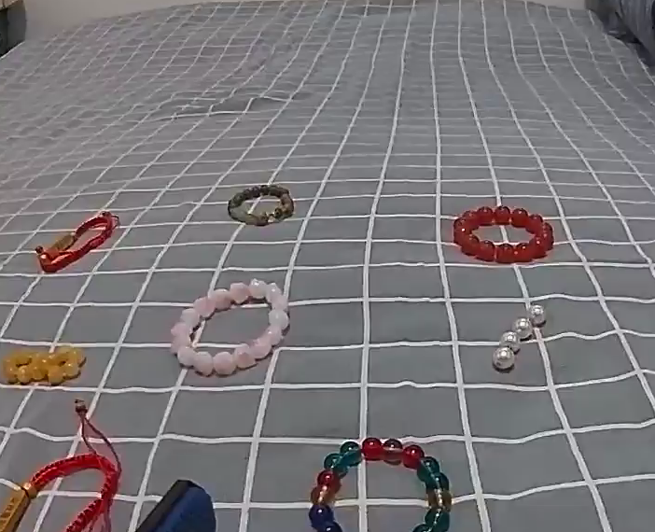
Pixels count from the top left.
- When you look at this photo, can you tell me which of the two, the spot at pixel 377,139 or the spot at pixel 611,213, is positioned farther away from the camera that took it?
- the spot at pixel 377,139
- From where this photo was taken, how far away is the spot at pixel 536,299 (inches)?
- 13.2 in
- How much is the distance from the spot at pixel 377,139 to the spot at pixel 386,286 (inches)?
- 11.7 in
